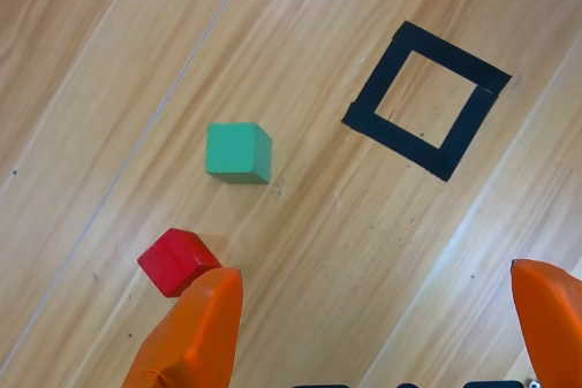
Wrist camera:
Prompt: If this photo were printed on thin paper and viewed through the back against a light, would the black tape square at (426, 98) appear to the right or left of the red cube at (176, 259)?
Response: left

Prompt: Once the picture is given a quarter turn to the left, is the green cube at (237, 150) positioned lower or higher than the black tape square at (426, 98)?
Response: lower

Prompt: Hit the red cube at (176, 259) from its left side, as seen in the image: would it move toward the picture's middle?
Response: yes

